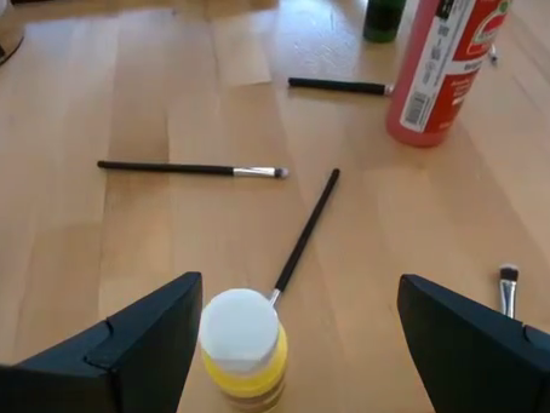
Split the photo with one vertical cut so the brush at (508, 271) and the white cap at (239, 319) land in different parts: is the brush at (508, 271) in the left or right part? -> right
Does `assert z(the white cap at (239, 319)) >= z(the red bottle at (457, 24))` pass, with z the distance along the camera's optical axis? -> no
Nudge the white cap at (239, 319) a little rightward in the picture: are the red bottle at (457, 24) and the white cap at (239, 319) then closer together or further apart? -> closer together
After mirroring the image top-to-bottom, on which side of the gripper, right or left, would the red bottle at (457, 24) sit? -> right
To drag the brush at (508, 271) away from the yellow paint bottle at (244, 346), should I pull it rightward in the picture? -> yes
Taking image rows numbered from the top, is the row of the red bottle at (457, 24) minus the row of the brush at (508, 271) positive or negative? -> negative
